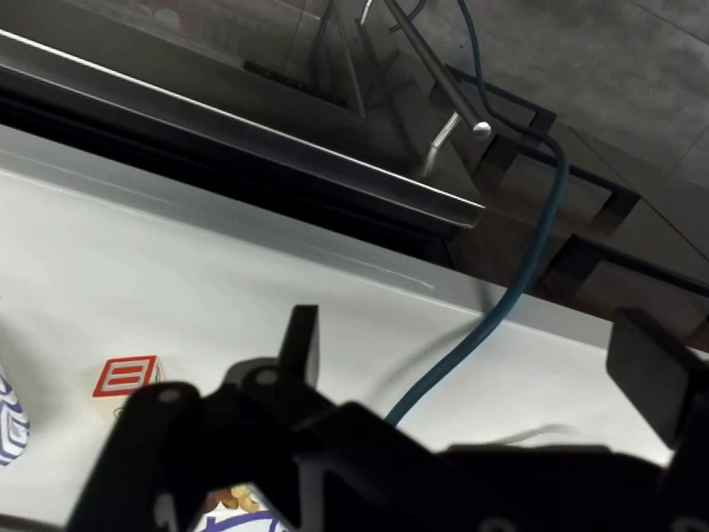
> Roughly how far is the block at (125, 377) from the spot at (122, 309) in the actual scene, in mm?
It's about 40 millimeters.
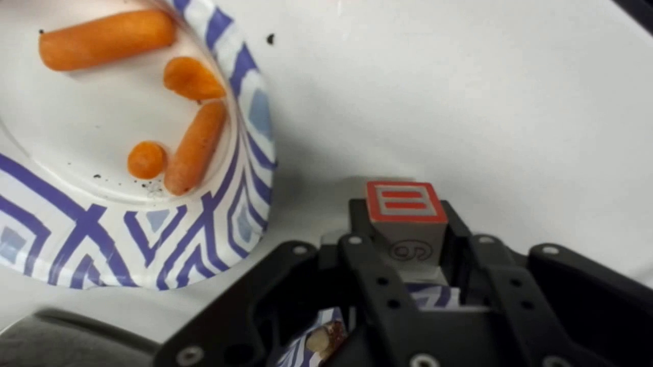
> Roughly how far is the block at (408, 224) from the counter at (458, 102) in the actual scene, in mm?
It's about 56 millimeters.
